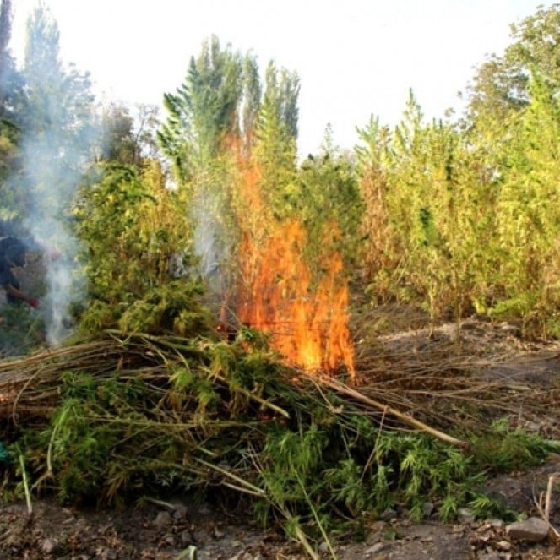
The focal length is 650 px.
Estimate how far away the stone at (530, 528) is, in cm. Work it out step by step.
Edges: (505, 529), (549, 529)
Actual span ~ 17.7 cm
Apparent span = 549 - 505 = 44 px
Depth = focal length * actual span / apparent span = 650 * 17.7 / 44 = 261.5 cm
